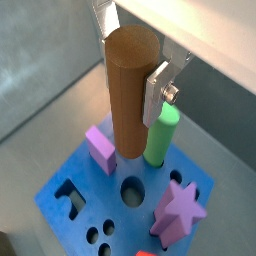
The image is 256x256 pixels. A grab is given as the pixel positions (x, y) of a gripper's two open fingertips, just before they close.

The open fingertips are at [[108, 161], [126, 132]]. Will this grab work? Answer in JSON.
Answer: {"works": false, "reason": "finger_hits_object"}

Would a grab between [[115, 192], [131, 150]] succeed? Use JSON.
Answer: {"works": false, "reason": "misses"}

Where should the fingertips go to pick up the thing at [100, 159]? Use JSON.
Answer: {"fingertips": [[90, 172], [111, 136]]}

